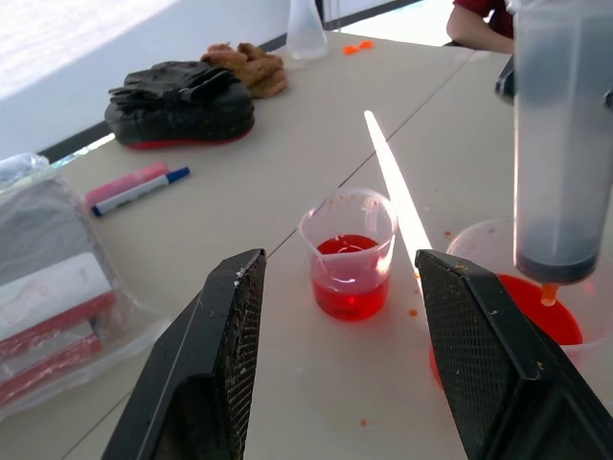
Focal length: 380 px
Given the surface at 97,434 and the surface at 569,284, the farther one from the lens is the surface at 97,434.
The range from the camera to the surface at 53,234 is 35 cm.
The surface at 576,337 appears at a camera distance of 22 cm.
The surface at 232,120 appears at a camera distance of 53 cm.
From the camera's viewpoint, the farther of the surface at 50,226 and the surface at 221,318 is the surface at 50,226.
